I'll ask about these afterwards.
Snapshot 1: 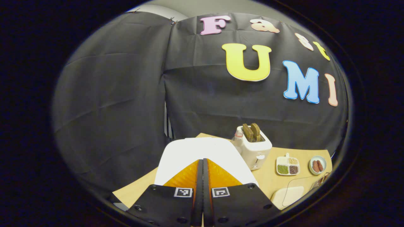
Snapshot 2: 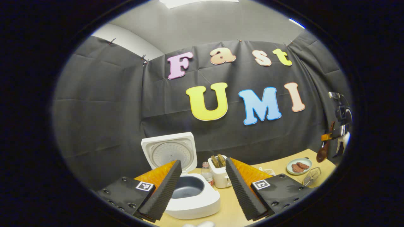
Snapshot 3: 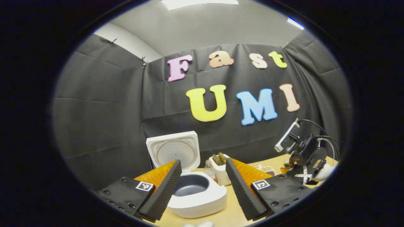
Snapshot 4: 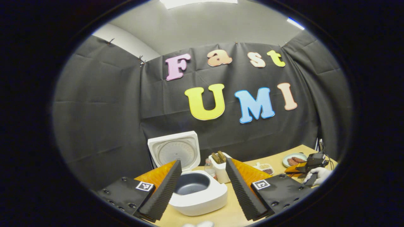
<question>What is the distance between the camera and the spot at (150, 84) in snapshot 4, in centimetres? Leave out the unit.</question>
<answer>94.8</answer>
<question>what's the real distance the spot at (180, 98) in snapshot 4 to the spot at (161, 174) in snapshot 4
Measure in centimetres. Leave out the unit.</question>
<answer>85.8</answer>
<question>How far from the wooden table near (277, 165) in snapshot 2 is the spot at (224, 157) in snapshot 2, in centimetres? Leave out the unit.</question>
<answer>46.2</answer>
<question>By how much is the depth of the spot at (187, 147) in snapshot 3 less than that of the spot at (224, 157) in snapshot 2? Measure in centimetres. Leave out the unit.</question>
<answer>11.6</answer>
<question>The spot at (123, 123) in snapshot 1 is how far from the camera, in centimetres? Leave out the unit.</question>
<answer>56.2</answer>
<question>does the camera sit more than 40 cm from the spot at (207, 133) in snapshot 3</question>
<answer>Yes.</answer>
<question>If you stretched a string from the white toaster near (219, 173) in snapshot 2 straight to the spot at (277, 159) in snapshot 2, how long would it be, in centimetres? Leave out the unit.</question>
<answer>68.0</answer>
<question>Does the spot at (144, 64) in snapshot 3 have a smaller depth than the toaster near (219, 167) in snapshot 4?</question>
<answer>No.</answer>
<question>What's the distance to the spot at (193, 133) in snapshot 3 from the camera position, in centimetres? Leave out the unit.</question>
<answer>49.1</answer>
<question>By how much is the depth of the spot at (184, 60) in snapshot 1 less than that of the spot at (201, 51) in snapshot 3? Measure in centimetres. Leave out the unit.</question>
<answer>25.0</answer>
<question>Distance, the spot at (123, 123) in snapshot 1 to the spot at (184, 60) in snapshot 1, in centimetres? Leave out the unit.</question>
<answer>71.7</answer>
